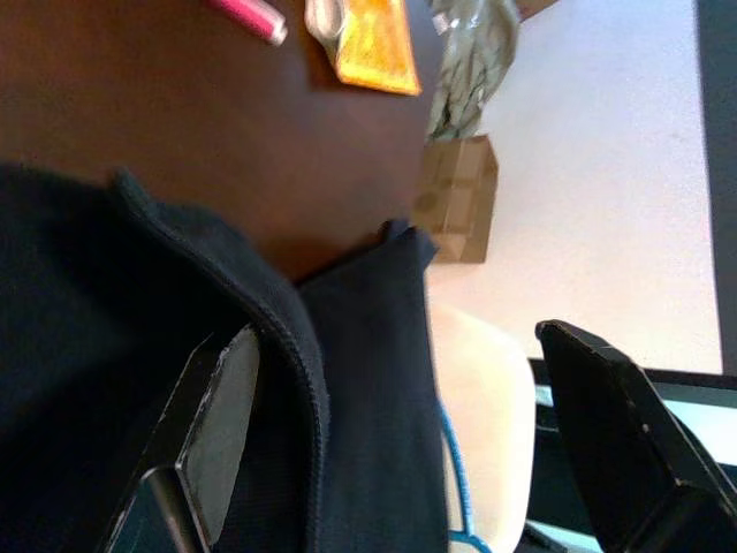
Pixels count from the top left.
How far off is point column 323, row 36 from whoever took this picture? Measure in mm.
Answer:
297
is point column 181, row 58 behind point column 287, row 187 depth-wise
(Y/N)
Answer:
N
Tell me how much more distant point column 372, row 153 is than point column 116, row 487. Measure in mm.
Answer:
295
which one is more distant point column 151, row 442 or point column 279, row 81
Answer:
point column 279, row 81
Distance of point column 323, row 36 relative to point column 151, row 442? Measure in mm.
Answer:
288
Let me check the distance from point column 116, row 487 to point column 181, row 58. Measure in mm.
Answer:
194
